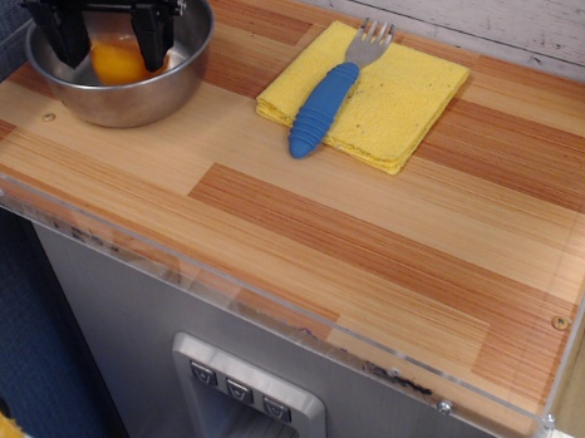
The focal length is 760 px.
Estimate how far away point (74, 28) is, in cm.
46.9
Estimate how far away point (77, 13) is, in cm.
47.1
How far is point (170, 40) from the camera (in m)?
0.471
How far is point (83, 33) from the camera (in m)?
0.481
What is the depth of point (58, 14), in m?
0.450
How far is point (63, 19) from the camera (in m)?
0.456
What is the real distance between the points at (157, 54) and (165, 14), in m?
0.026
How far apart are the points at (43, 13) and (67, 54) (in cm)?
3.2
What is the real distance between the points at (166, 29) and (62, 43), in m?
0.062
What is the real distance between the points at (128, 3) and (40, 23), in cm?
5.6
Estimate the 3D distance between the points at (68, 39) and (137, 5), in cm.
6.4
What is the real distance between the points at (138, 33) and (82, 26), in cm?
6.0
